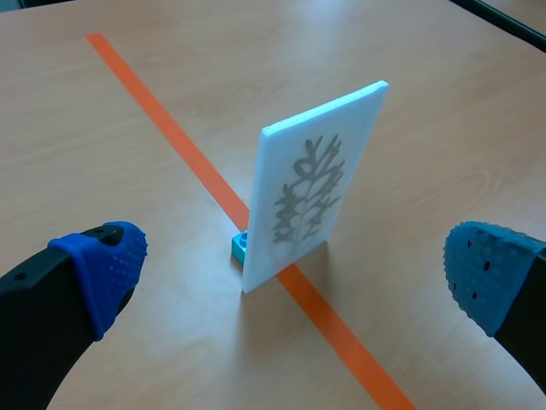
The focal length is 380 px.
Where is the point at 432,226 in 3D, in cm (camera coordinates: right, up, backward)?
(13.9, -1.9, -33.2)

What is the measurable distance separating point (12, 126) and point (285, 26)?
333mm

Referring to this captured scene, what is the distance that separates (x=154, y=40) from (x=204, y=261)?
0.959 ft

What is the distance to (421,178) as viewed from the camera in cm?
36.5

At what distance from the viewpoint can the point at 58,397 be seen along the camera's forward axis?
21.9 cm

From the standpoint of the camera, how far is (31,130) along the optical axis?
34.1 centimetres

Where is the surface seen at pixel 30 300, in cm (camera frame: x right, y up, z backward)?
(-4.5, -1.8, -6.8)

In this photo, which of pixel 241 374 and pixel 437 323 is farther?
pixel 437 323

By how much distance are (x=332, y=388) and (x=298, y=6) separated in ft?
1.59

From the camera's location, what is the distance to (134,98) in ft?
1.25

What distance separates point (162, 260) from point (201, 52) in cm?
26.8

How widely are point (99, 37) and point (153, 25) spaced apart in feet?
0.21

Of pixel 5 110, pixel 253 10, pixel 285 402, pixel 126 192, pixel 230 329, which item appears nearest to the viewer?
pixel 285 402

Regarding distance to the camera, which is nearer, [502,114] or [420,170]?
[420,170]

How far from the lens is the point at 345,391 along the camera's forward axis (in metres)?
0.24

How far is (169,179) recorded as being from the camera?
32.8cm

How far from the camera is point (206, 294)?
271 mm

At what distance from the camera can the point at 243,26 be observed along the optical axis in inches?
18.90

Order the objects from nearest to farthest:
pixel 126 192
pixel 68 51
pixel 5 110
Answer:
pixel 126 192 < pixel 5 110 < pixel 68 51

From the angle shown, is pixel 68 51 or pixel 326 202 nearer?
pixel 326 202

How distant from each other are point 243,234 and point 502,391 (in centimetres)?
21.0

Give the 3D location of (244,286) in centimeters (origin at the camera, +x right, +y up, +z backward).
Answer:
(-2.0, -5.8, -26.9)

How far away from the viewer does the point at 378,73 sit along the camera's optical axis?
45.7 cm
